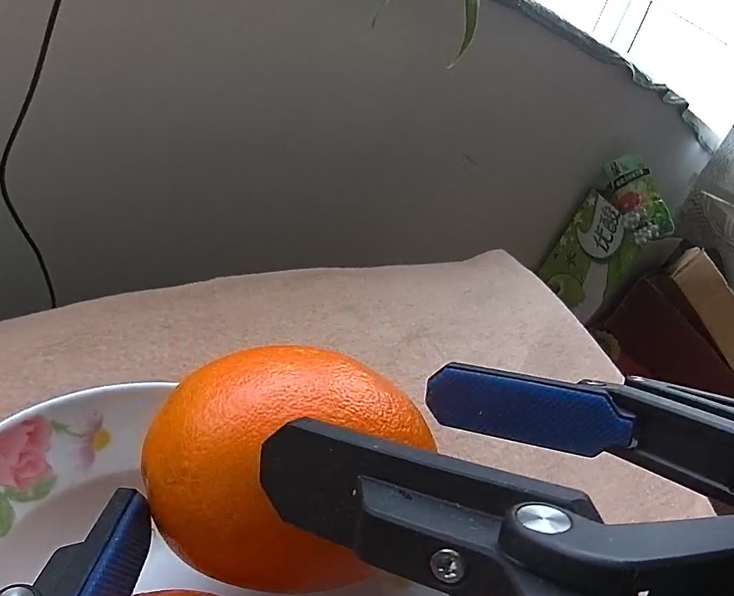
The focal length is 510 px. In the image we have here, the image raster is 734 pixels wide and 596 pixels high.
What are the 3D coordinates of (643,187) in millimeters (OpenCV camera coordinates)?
(396, -166, 645)

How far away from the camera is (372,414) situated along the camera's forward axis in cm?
10.0

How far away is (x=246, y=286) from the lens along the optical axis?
255 millimetres

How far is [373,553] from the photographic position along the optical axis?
0.064m

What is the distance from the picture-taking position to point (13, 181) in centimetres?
26.3

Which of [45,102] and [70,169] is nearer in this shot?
[45,102]

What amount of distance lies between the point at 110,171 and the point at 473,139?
34.6 centimetres

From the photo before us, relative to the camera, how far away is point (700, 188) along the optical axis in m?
0.918

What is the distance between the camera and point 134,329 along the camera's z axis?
20.7cm

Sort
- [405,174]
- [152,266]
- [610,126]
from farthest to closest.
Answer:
[610,126], [405,174], [152,266]

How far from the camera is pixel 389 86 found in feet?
1.305

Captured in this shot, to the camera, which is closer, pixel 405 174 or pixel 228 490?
pixel 228 490

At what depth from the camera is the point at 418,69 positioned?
1.313 feet

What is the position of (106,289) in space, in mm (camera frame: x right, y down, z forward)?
(-203, -11, 366)

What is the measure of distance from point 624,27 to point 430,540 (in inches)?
83.17

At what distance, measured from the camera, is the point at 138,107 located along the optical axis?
28.9cm

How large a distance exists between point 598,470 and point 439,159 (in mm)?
336

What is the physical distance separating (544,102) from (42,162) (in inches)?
19.10

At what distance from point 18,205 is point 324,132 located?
23.4 cm

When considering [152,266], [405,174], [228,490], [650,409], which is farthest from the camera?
[405,174]

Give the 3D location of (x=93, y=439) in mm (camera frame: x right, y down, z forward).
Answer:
(-84, 43, 138)

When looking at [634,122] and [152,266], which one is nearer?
[152,266]

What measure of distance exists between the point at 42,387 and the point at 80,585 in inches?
5.13
